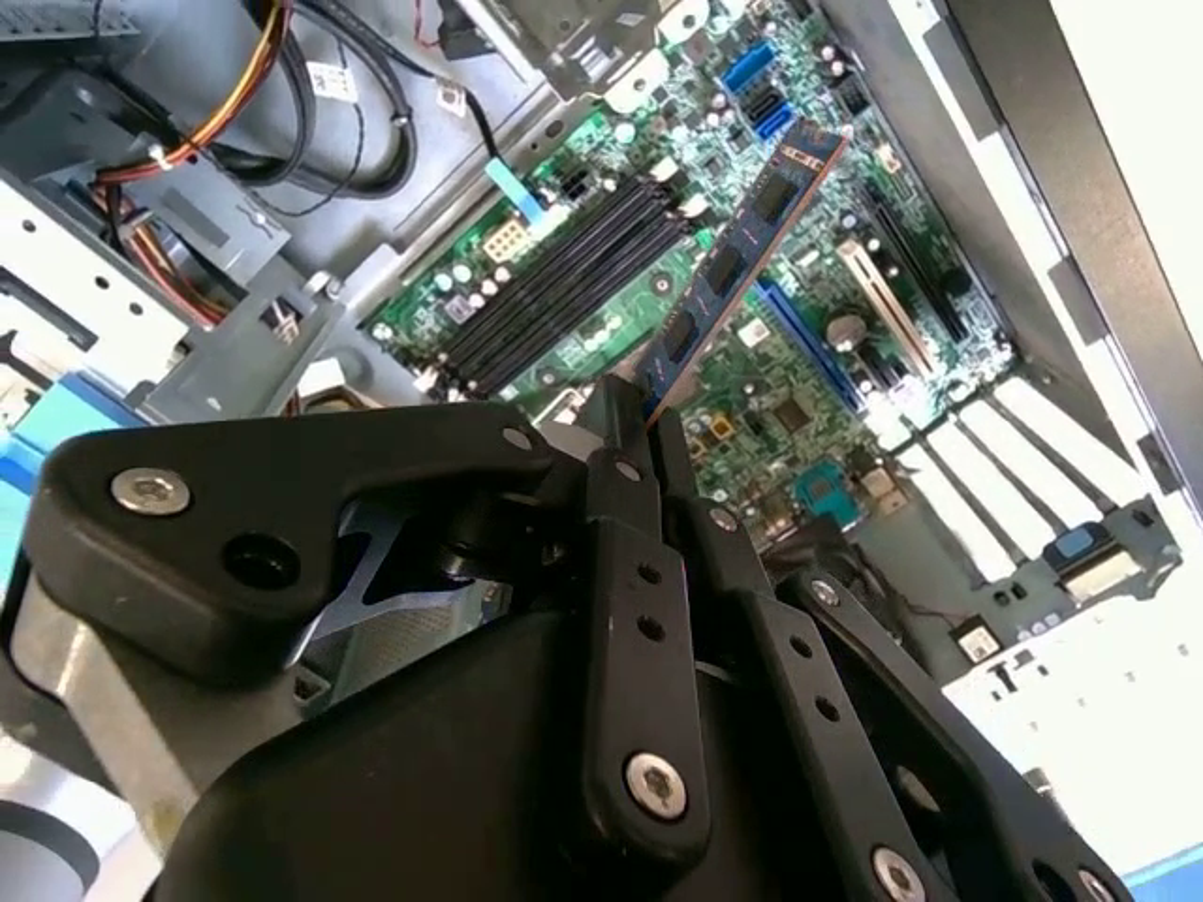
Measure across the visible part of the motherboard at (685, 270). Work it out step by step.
Actual size ≈ 25.5 cm
Edge pixels: (564, 140), (900, 501)
Size in the image = √((900 - 564)² + (501 - 140)²) = 493 px
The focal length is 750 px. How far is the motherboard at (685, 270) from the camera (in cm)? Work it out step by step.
Distance = focal length × actual size / size in the image = 750 × 25.5 / 493 = 38.8 cm
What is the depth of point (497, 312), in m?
0.358
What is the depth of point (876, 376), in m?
0.390
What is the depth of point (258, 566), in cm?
7.1
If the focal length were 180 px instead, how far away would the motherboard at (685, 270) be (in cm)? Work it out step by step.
Distance = focal length × actual size / size in the image = 180 × 25.5 / 493 = 9.3 cm
